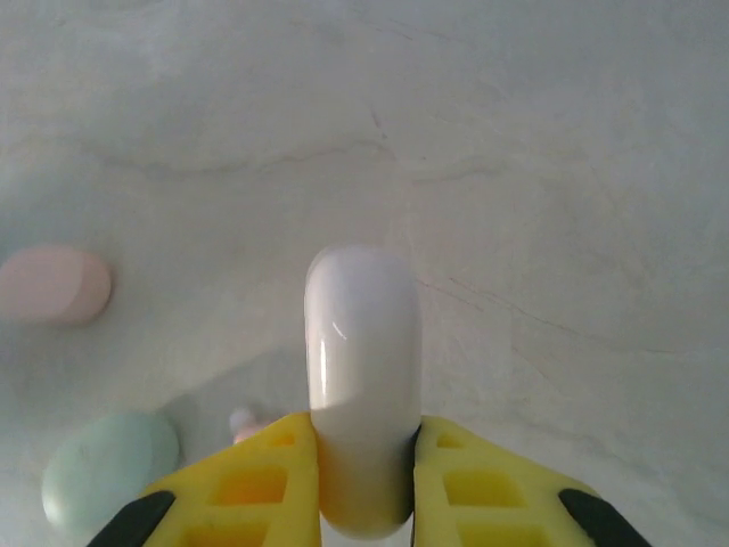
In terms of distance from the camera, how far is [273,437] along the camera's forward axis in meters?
0.081

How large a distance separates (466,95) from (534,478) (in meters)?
0.199

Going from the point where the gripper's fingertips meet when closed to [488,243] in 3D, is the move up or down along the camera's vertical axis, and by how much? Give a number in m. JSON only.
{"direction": "up", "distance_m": 0.049}

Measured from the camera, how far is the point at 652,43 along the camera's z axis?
20.6 centimetres

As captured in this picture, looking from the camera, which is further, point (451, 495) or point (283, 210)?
point (283, 210)

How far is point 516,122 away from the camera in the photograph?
0.697 feet

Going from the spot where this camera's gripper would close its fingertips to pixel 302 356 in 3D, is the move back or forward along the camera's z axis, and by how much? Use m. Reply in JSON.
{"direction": "forward", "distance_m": 0.116}

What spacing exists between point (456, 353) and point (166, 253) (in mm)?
162

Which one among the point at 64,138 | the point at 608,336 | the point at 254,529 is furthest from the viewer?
the point at 64,138

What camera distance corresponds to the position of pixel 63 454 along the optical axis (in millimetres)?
199

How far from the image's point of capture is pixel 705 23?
0.202 meters

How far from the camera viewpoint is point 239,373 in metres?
0.215

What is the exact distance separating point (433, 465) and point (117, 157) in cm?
27.6

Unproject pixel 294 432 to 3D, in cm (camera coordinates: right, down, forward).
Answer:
(-1.2, 2.9, 8.3)

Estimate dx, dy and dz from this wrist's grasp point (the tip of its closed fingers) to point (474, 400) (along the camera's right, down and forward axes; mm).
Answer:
(46, 17, 92)

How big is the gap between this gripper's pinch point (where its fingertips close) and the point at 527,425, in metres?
0.110

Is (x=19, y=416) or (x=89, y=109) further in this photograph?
(x=89, y=109)

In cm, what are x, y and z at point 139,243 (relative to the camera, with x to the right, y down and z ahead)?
(-12.4, -1.8, 25.1)

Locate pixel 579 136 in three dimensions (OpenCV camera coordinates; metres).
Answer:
(0.100, -0.063, 0.203)

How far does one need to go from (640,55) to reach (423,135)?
10.5 cm

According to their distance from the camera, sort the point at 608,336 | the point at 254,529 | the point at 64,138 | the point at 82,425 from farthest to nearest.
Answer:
the point at 64,138 > the point at 82,425 > the point at 608,336 > the point at 254,529

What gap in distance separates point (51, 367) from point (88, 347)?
0.025m

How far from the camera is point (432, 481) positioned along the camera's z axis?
66 mm

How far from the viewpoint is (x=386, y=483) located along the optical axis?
80 mm

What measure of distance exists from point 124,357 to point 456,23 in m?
0.248

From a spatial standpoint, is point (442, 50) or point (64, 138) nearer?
point (442, 50)

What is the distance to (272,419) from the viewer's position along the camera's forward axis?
20.5 cm
